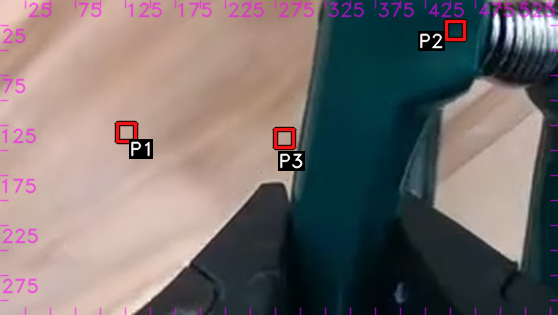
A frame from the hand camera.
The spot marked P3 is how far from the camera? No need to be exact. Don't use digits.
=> nineteen centimetres
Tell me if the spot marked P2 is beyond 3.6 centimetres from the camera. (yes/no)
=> yes
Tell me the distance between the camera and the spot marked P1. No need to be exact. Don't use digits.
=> nineteen centimetres
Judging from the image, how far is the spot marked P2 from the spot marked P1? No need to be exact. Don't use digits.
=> thirteen centimetres
